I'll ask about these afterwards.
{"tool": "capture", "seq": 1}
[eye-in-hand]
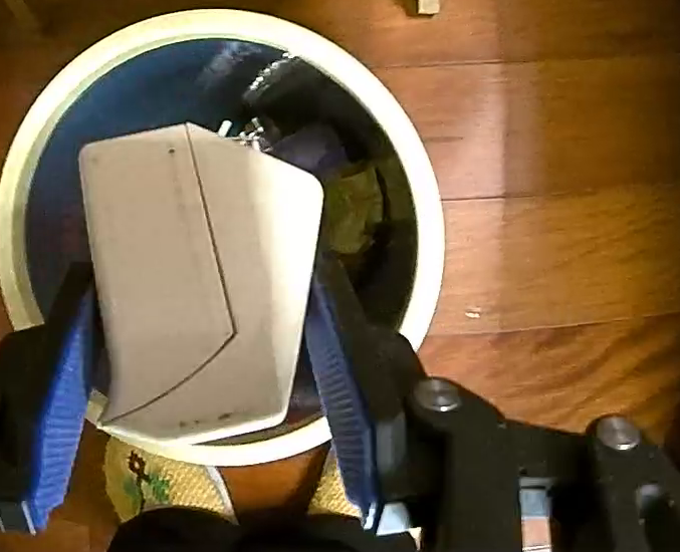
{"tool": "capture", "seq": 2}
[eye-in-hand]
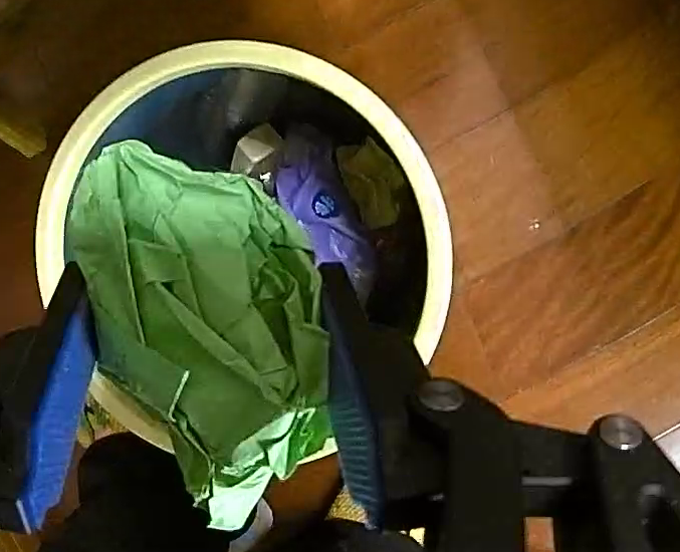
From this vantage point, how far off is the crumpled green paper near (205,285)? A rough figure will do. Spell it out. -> Twelve centimetres
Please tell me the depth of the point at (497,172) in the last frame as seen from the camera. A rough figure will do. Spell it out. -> Fifty-five centimetres
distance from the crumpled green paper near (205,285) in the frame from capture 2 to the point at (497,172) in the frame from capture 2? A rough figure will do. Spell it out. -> Forty-eight centimetres
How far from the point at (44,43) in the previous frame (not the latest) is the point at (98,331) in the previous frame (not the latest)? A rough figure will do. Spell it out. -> Fifty-seven centimetres
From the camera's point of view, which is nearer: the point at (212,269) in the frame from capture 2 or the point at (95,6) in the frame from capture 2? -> The point at (212,269) in the frame from capture 2
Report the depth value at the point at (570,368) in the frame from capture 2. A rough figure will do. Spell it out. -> Fifty-eight centimetres
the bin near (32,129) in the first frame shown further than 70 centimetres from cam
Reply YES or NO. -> NO
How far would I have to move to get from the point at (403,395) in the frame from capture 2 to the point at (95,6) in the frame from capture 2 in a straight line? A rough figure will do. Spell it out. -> Forty-eight centimetres
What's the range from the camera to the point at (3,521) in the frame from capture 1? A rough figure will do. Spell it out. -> Seven centimetres
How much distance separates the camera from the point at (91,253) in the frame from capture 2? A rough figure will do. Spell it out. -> Twelve centimetres
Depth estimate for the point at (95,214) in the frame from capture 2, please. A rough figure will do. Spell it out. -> Twelve centimetres
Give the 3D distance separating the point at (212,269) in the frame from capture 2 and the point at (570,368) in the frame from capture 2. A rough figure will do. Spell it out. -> Fifty-three centimetres
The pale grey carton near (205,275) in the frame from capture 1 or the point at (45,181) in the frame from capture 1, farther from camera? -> The point at (45,181) in the frame from capture 1
